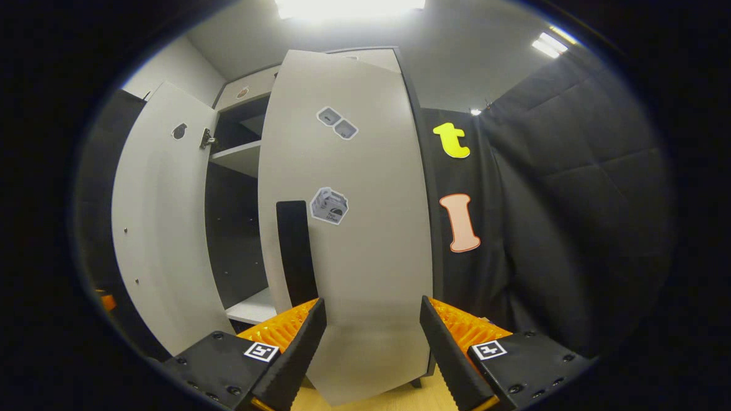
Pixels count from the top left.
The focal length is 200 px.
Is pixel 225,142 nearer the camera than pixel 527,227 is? Yes
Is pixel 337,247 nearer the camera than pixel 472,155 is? Yes
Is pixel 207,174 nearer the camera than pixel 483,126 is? Yes
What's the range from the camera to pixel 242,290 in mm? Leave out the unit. 476
